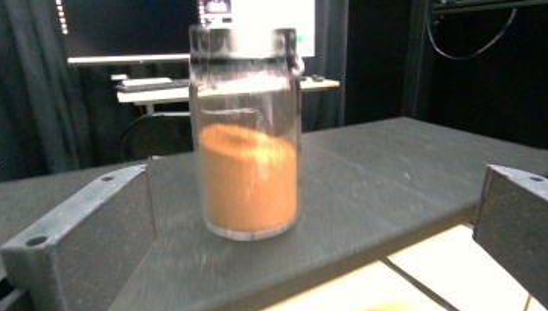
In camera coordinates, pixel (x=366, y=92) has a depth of 1.81 meters.
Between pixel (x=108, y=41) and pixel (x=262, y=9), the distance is 0.82 meters.
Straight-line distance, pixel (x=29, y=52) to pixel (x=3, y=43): 0.10 meters.
